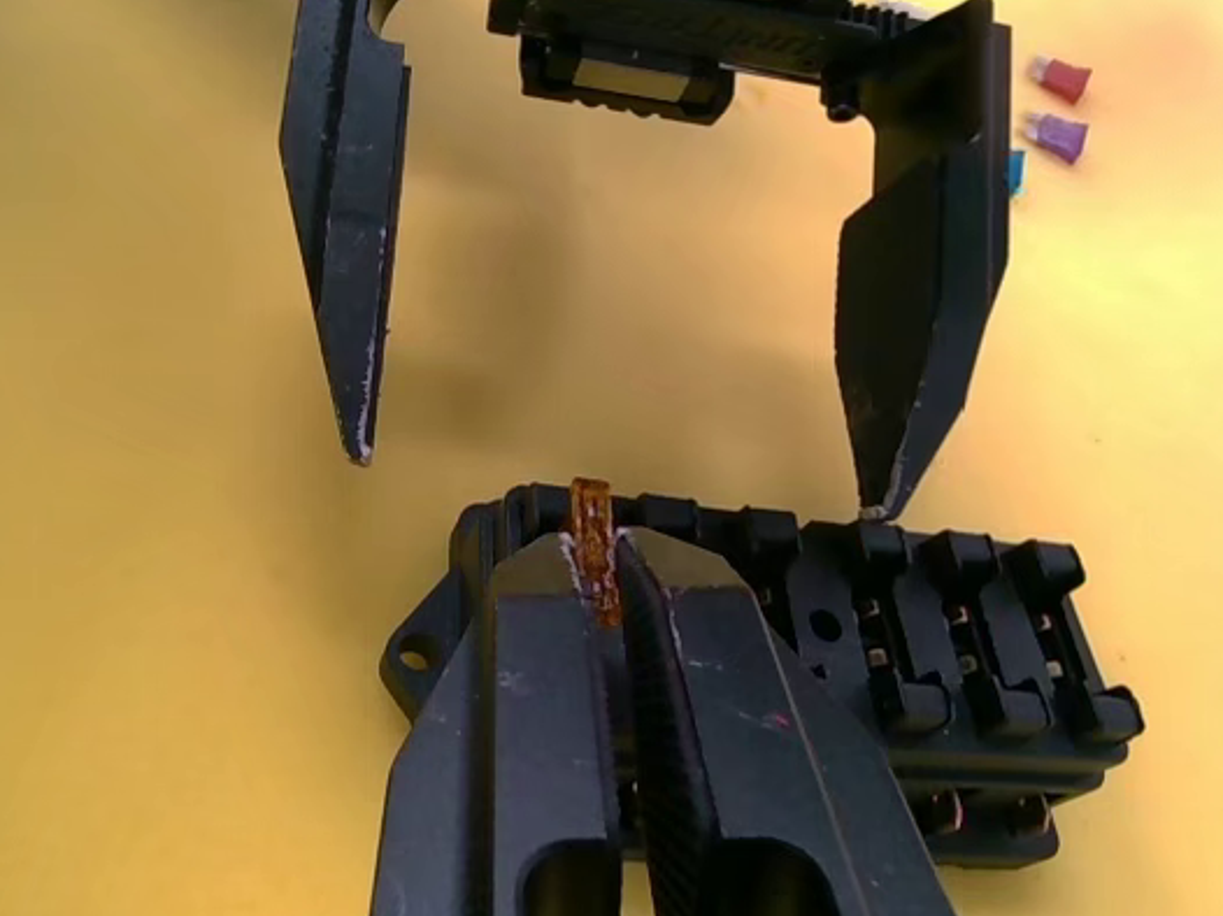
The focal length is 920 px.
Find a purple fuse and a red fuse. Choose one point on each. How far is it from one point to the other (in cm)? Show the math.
Purple fuse: pixel (1056, 136), depth ≈ 26.8 cm
Red fuse: pixel (1052, 73), depth ≈ 28.7 cm
Gap in the image plane ≈ 2.9 cm
Depth gap = 28.7 - 26.8 = 1.9 cm
Total distance = √(gap in the image plane² + depth gap²) = √(2.9² + 1.9²) = 3.5 cm
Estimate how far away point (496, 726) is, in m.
0.064
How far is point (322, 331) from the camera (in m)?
0.120
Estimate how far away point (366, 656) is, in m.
0.135
